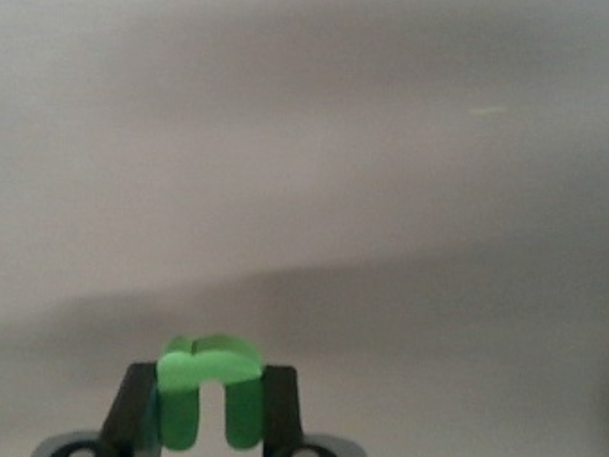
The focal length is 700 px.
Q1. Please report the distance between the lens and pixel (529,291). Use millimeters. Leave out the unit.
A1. 218

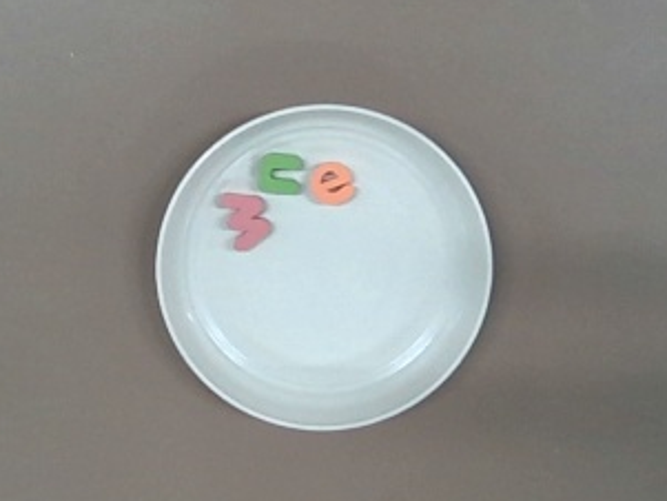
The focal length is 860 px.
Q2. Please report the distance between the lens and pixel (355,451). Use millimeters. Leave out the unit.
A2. 560

